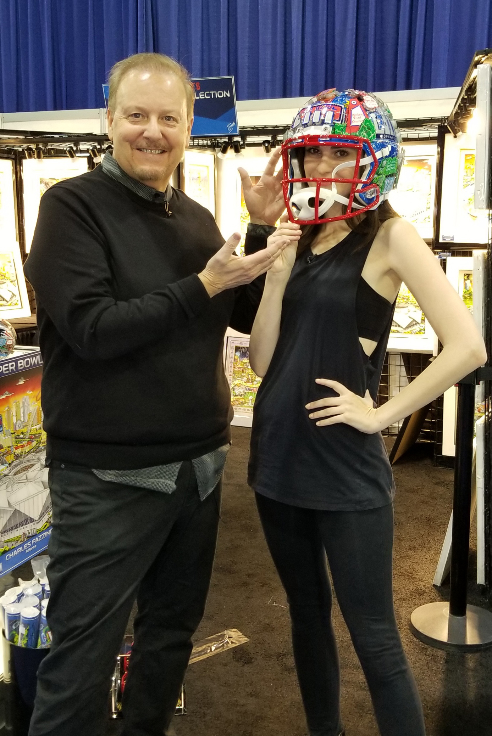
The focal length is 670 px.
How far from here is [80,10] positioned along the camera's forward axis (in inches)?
244

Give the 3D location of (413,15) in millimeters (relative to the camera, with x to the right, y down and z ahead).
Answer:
(1293, -2734, 5195)

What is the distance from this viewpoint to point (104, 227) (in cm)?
141

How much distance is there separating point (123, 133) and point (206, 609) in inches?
75.3

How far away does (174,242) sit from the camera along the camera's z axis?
1.53 m

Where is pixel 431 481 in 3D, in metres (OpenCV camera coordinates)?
(1.12, 0.69, 4.06)

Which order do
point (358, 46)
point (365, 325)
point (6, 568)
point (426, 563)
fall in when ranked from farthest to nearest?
point (358, 46)
point (426, 563)
point (6, 568)
point (365, 325)

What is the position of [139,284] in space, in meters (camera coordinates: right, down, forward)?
(-0.23, -0.18, 1.43)

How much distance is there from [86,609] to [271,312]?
2.47 feet

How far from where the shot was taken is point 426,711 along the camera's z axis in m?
2.05

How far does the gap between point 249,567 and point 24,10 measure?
5.84 m

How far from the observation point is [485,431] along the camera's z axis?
8.72 ft

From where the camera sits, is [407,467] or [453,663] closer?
[453,663]

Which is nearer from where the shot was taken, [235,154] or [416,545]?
[416,545]

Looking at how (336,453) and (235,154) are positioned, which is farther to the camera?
(235,154)

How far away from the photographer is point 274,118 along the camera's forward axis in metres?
4.89

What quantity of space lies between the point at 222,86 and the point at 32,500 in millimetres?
3198

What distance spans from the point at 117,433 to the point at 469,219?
10.3ft

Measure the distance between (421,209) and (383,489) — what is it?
3319mm

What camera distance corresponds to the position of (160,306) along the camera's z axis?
4.42ft

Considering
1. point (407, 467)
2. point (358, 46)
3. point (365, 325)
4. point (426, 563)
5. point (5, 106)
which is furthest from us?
point (5, 106)

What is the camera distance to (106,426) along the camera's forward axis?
142cm

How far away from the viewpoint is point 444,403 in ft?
13.7
